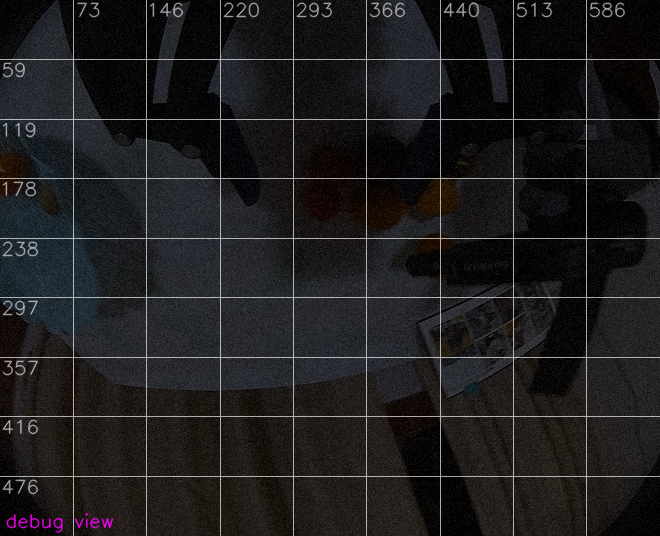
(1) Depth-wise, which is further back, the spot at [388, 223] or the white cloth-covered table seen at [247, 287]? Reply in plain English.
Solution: The white cloth-covered table seen at [247, 287] is deeper.
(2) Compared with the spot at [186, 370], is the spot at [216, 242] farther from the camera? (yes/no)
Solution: No.
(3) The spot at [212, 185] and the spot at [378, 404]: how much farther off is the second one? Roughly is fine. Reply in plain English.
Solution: I'd say 39 centimetres.
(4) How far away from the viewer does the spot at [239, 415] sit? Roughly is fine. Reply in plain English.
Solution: Around 47 centimetres.
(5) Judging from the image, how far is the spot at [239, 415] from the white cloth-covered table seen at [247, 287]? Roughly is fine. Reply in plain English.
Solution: Close to 42 centimetres.
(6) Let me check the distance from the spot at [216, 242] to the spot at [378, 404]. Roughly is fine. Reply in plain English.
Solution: 55 centimetres
